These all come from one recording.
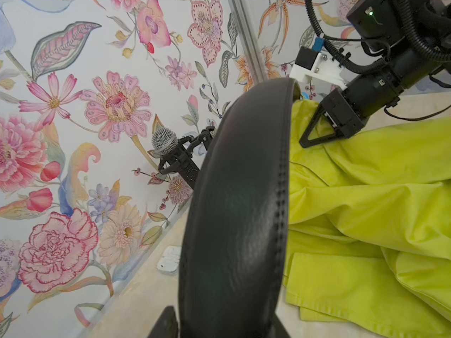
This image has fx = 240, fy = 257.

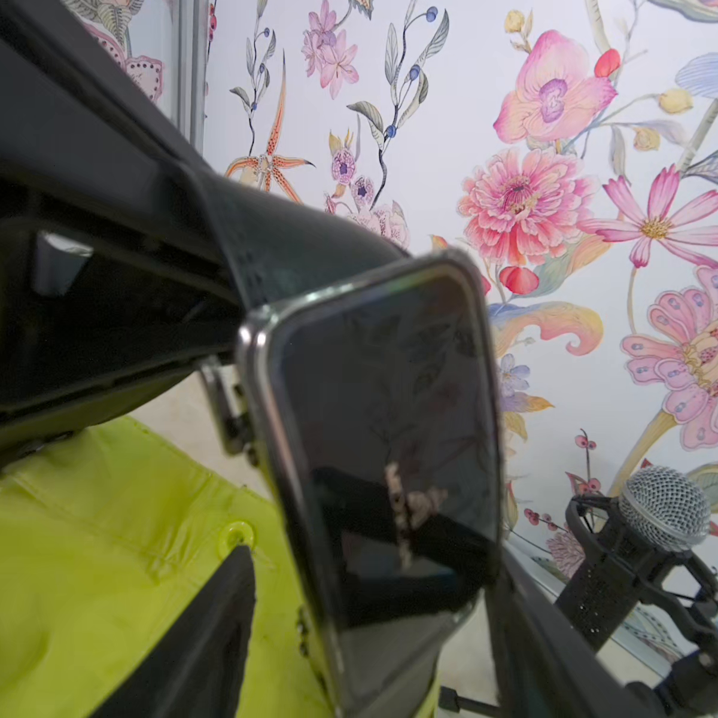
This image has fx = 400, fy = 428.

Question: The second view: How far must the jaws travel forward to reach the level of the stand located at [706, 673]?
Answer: approx. 2.2 inches

